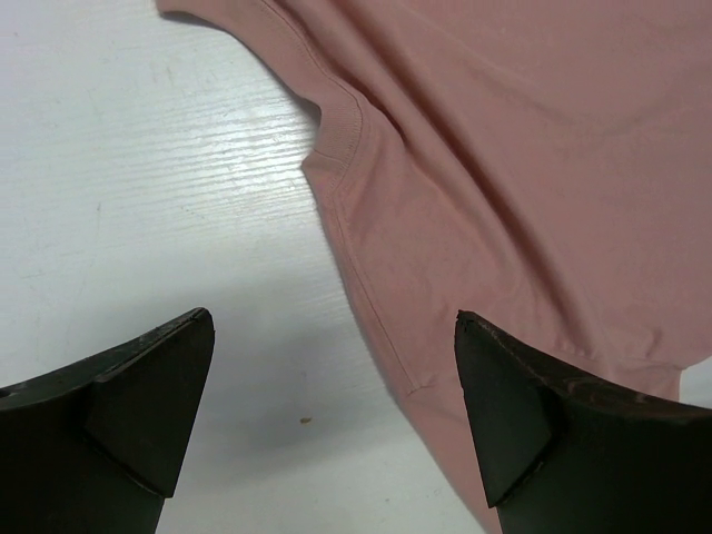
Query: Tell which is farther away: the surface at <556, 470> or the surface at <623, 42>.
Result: The surface at <623, 42>
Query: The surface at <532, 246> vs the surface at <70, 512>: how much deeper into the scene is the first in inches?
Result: 8.0 inches
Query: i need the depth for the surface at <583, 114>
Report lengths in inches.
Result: 11.0 inches
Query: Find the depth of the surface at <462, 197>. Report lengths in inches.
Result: 10.4 inches
